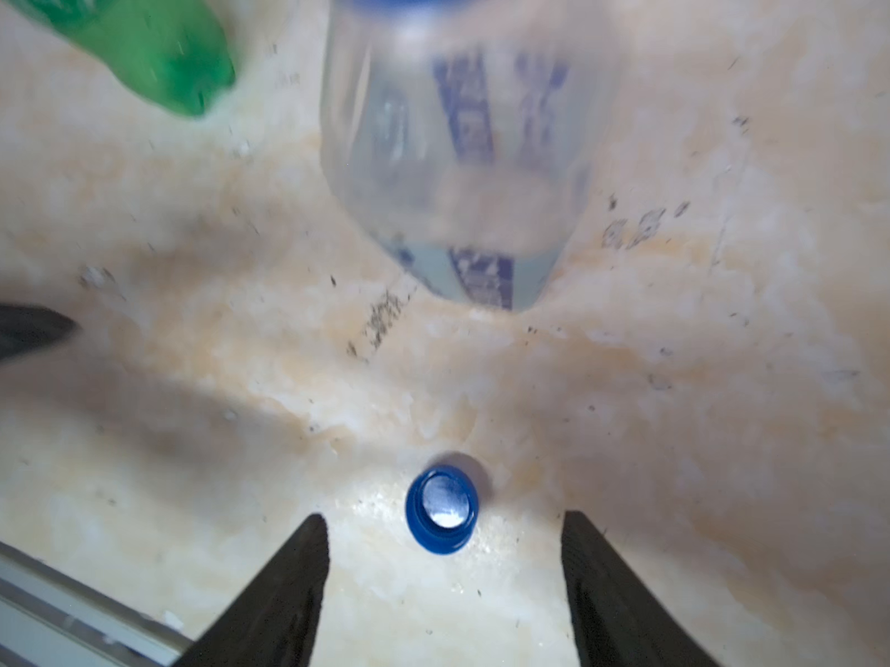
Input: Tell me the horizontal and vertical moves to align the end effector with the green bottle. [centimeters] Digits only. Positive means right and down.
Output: [-14.3, -12.3]
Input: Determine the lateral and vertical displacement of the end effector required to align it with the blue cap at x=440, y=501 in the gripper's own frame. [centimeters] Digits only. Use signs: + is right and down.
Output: [-0.4, 5.6]
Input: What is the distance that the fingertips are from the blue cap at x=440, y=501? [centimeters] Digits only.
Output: 8.0
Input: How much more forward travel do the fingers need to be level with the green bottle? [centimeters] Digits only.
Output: 15.8
